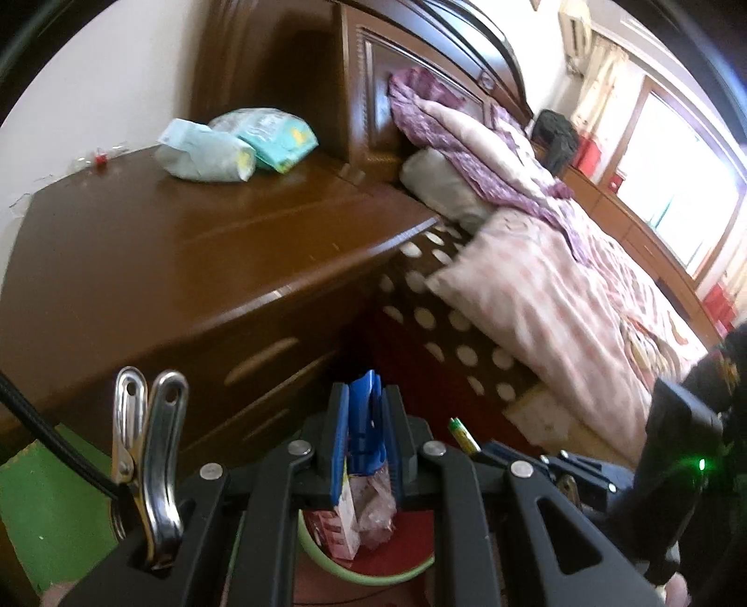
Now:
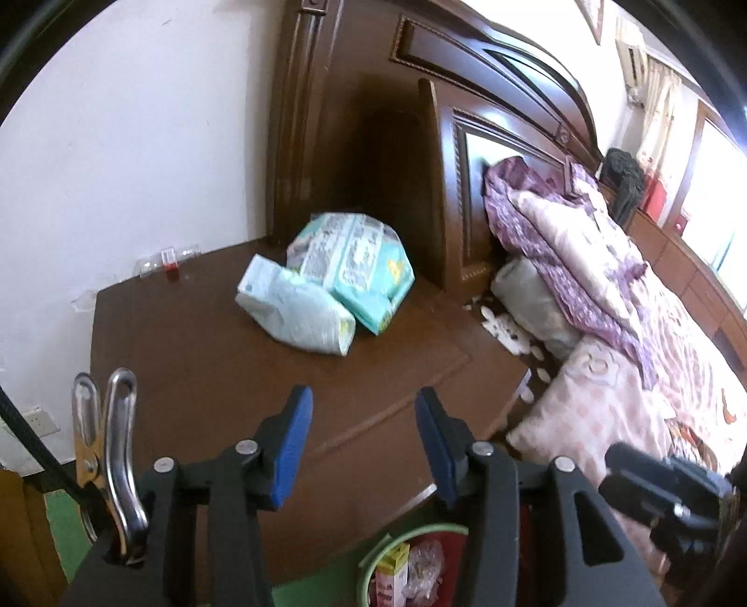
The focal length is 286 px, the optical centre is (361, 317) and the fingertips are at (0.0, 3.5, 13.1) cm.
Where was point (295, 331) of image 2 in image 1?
[201, 166]
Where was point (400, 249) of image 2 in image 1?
[305, 125]
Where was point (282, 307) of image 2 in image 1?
[191, 149]
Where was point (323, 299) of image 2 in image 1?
[227, 137]
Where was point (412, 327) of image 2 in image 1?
[313, 176]
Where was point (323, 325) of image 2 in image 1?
[224, 154]
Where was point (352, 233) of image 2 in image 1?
[261, 112]
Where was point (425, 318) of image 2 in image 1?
[327, 173]
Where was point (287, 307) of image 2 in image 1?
[195, 148]
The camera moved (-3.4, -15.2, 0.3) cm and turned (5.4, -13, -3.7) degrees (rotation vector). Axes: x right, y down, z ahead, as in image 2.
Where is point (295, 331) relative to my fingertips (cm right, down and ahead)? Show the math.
Same point in image 1: (201, 166)
Lens distortion: too large to triangulate
Estimated depth ≈ 26.7 cm
Right of the camera = (x - centre x) × depth / focal length = (295 - 361) × 26.7 / 286 = -6.2 cm
Down from the camera = (y - centre y) × depth / focal length = (331 - 317) × 26.7 / 286 = 1.3 cm
From the fingertips = (right, down, depth) - fingertips = (-6.2, 1.3, 26.7) - (0.0, 3.5, 13.1) = (-6.2, -2.2, 13.6) cm
If I closed now, would that point be between the fingertips? no
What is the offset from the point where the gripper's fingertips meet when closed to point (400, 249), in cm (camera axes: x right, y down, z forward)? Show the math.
Same point in image 1: (305, 125)
Lens distortion: too large to triangulate
Estimated depth ≈ 35.8 cm
Right of the camera ≈ 5.0 cm
Down from the camera ≈ -8.8 cm
From the fingertips = (right, down, depth) - fingertips = (5.0, -8.8, 35.8) - (0.0, 3.5, 13.1) = (5.0, -12.3, 22.7) cm
If I closed now, would that point be between the fingertips? no
